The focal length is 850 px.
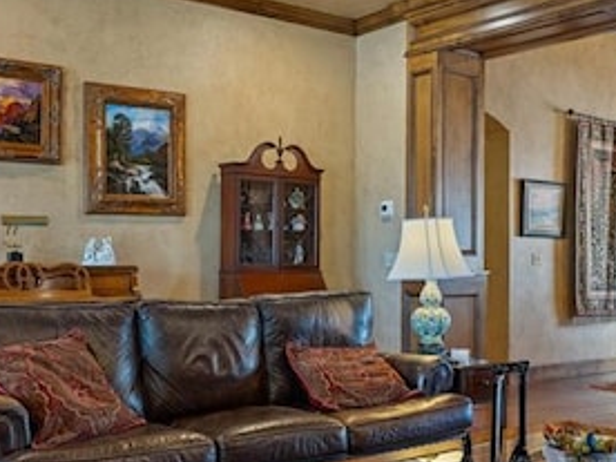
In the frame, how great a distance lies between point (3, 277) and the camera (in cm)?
528

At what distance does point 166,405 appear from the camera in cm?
381

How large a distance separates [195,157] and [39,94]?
1.17 meters

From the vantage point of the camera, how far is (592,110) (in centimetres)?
803

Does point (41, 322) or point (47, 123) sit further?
point (47, 123)

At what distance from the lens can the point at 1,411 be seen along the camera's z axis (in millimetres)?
2988

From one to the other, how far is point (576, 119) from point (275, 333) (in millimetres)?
4838

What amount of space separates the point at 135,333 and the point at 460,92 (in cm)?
374

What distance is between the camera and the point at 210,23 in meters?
6.63

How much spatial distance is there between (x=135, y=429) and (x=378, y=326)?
12.7ft

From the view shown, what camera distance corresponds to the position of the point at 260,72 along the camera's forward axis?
22.5 feet

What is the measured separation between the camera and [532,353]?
7564mm

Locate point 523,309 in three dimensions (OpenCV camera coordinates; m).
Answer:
(1.95, 0.71, 7.50)

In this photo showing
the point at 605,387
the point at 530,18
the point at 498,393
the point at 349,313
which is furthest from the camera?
the point at 605,387

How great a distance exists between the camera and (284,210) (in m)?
6.57

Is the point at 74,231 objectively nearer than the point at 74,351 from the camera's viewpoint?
No

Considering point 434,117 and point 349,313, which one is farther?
point 434,117

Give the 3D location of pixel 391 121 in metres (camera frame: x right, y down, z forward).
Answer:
(0.70, -0.89, 6.94)

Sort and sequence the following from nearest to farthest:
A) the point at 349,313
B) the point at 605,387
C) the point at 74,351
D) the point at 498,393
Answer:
the point at 498,393 < the point at 74,351 < the point at 349,313 < the point at 605,387

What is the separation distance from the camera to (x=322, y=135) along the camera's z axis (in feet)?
23.4

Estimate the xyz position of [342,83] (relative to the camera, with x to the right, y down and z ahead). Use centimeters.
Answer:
(31, -126, 730)

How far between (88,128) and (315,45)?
6.90ft

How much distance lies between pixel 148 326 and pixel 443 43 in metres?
3.59
